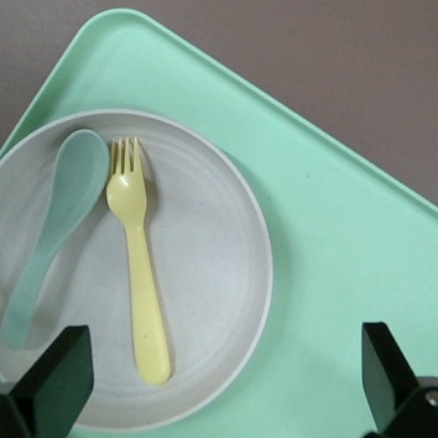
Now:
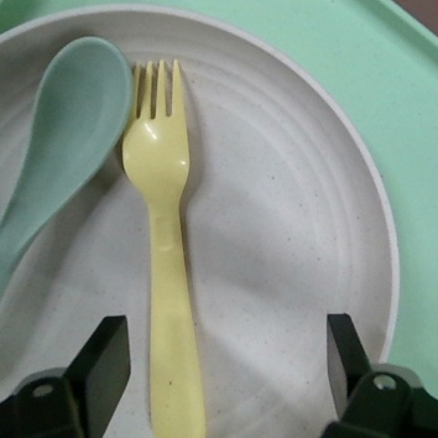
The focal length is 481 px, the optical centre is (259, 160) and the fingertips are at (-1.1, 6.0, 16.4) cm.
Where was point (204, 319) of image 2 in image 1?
[164, 295]
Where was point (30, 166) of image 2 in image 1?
[52, 209]
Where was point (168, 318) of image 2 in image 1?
[142, 296]
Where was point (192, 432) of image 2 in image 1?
[161, 368]
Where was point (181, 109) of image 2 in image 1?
[139, 167]
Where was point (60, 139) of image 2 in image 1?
[69, 192]
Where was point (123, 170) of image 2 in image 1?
[108, 206]
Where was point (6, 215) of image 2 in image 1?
[40, 239]
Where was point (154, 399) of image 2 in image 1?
[136, 347]
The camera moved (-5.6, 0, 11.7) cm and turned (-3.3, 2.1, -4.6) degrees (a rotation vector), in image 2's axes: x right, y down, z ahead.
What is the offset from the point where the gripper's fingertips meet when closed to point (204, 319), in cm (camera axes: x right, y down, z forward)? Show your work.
Same point in image 1: (164, 295)
Lens distortion: small
Without the rotation = (164, 295) rotated by (3.3, -2.1, 4.6) degrees = (138, 258)
Disparity in x = 138 − 204 = -66 px
Pixels from centre = 138 − 259 = -121 px
Depth = (focal length × move right − pixels from centre × move ahead) ÷ disparity = (481 × (-5.6) − (-121) × 11.7) ÷ (-66) = (-2693.6 − (-1415.7)) ÷ (-66) = -1277.9 ÷ (-66) = 19.4 cm
Right of the camera = (x − centre x) × depth ÷ focal length = (204 − 259) × 19.4 ÷ 481 = -2.2 cm
Down from the camera = (y − centre y) × depth ÷ focal length = (319 − 160) × 19.4 ÷ 481 = 6.4 cm
Offset = (right, down, depth) − fingertips = (-2.2, 6.4, 19.4) − (-1.1, 6.0, 16.4) = (-1.1, 0.4, 3.0) cm
Between the fingers? no
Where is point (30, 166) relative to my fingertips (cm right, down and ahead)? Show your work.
Same point in image 1: (52, 209)
Lens distortion: small
Without the rotation = (52, 209) rotated by (3.3, -2.1, 4.6) degrees = (29, 164)
Disparity in y = 164 − 166 = -2 px, too small to triangulate
Depth by eye ≈ 18.0 cm
Right of the camera = (x − centre x) × depth ÷ focal length = (30 − 259) × 18.0 ÷ 481 = -8.6 cm
Down from the camera = (y − centre y) × depth ÷ focal length = (166 − 160) × 18.0 ÷ 481 = 0.2 cm
Offset = (right, down, depth) − fingertips = (-8.6, 0.2, 18.0) − (-1.1, 6.0, 16.4) = (-7.5, -5.8, 1.6) cm
Between the fingers? no
